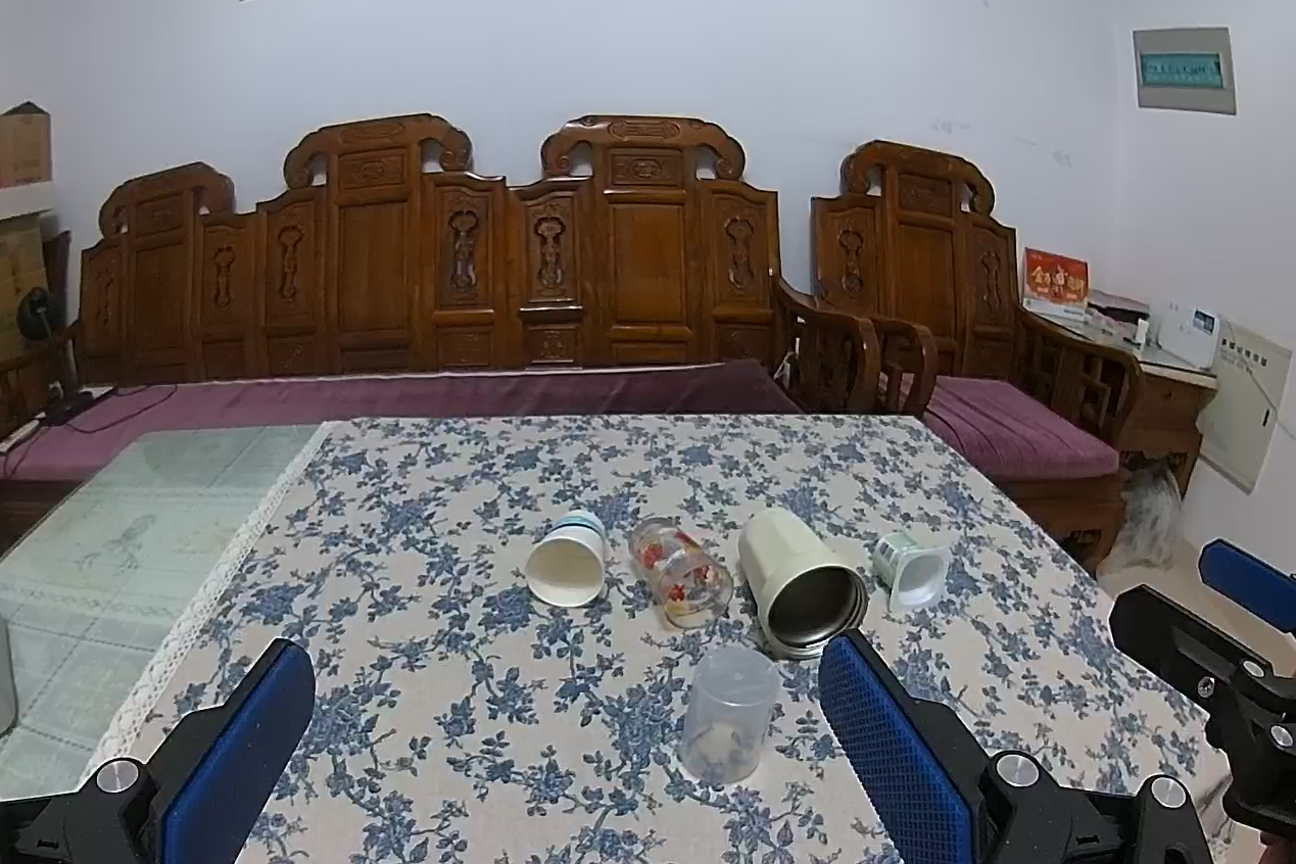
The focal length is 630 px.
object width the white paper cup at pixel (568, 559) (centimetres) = 8.7
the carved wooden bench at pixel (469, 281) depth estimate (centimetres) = 155.5
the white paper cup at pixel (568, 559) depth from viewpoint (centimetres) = 55.1
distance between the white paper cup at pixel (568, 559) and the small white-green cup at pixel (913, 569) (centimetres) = 32.6
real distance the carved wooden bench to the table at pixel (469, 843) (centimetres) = 141.9
